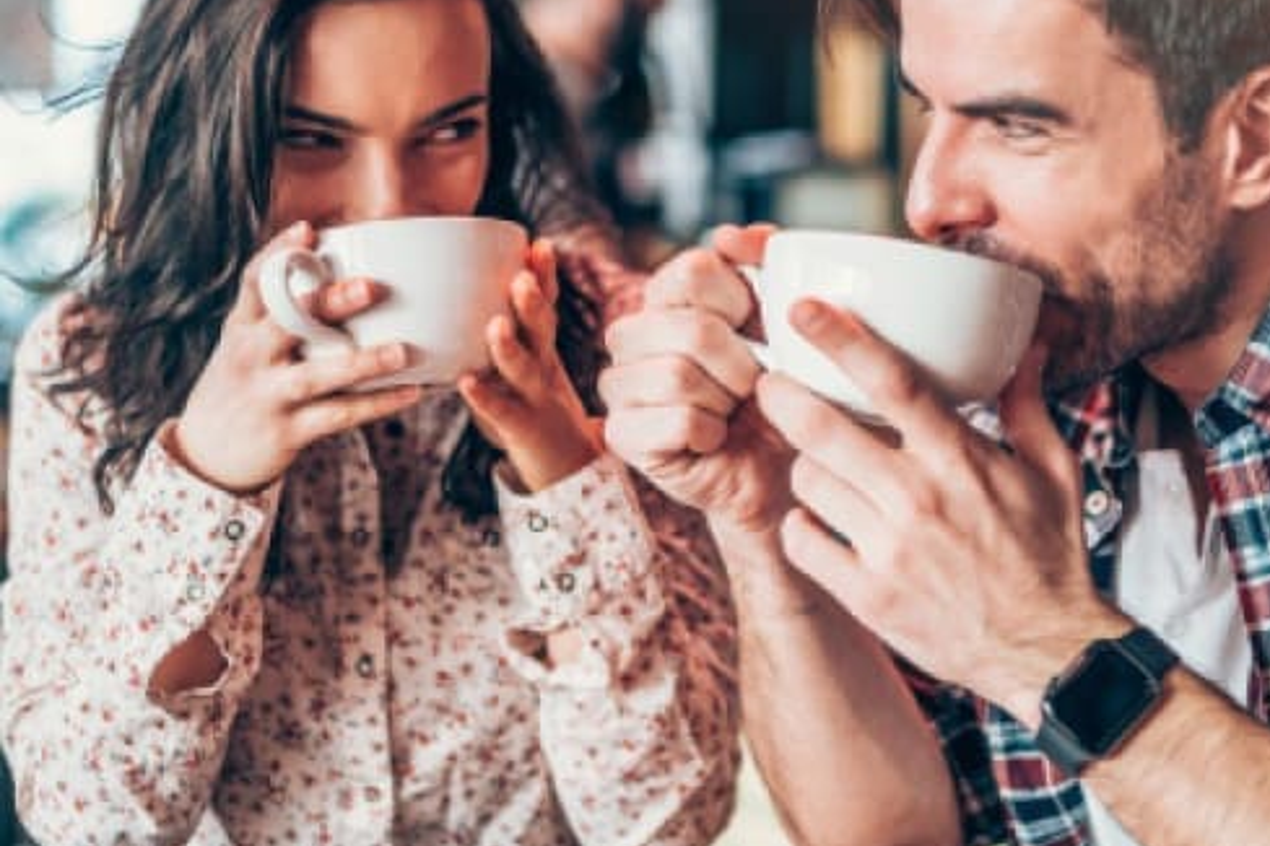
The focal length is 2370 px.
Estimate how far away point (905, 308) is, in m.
1.25
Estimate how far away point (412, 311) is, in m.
1.42
